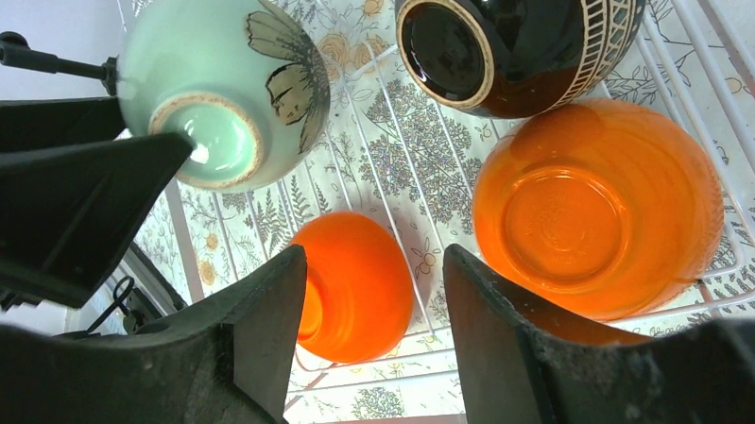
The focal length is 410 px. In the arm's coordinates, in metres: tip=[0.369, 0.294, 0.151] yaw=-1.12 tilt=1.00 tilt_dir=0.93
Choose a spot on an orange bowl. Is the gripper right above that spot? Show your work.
Orange bowl: pixel (354, 287)
Spot straight below the gripper: (505, 224)
Error right in the image ≈ -0.074 m
Error up in the image ≈ -0.039 m
Image right, in the arm's axes = (cos(yaw), sin(yaw)) = (cos(-1.12), sin(-1.12)) = (0.436, -0.900)
Image up, in the arm's axes = (-sin(yaw), cos(yaw)) = (0.900, 0.436)
Move = error right × image right + error up × image up = -0.074 × (0.436, -0.900) + (-0.039) × (0.900, 0.436) = (-0.067, 0.050) m
New position = tip + move = (0.369, 0.294) + (-0.067, 0.050) = (0.302, 0.344) m
Length of the move = √((-0.067)² + 0.050²) = 0.084 m
Lined up (within 0.02 m)? 0.084 ≥ 0.02, so no
